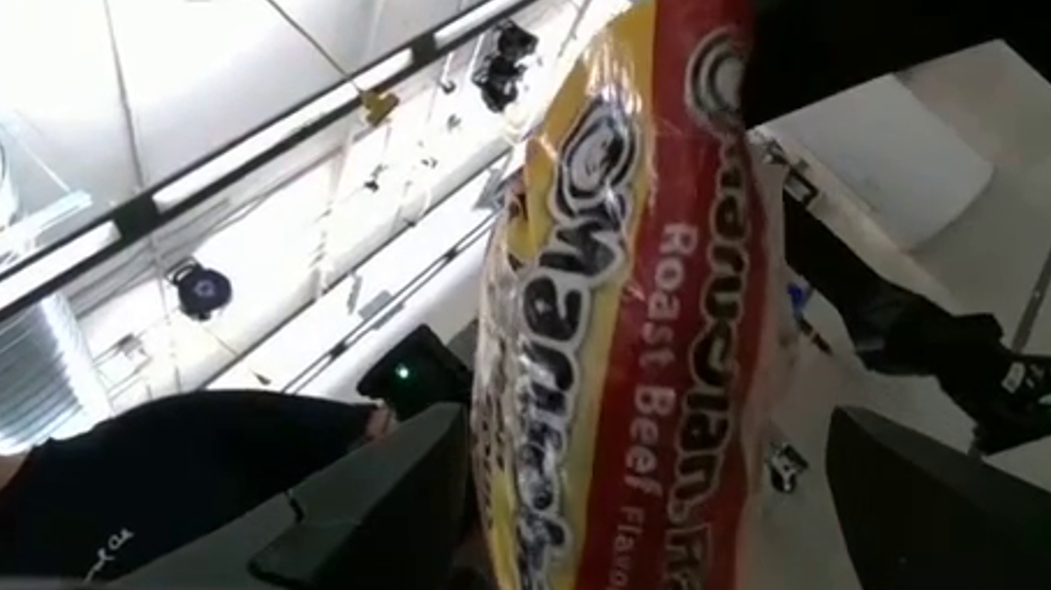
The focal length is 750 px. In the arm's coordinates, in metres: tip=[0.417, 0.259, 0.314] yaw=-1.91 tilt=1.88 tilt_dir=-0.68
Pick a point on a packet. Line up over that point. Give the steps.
Packet: pixel (637, 304)
Spot straight below the gripper: (650, 433)
Gap right in the image ≈ 0.012 m
Gap up in the image ≈ -0.003 m
Image right, in the arm's axes = (cos(yaw), sin(yaw)) = (cos(-1.91), sin(-1.91)) = (-0.333, -0.943)
Image up, in the arm's axes = (-sin(yaw), cos(yaw)) = (0.943, -0.333)
Move = gap right × image right + gap up × image up = 0.012 × (-0.333, -0.943) + (-0.003) × (0.943, -0.333) = (-0.007, -0.010) m
New position = tip + move = (0.417, 0.259) + (-0.007, -0.010) = (0.410, 0.249) m
Length of the move = √((-0.007)² + (-0.010)²) = 0.012 m
Lined up before the move (within 0.02 m)? 0.012 < 0.02, so yes
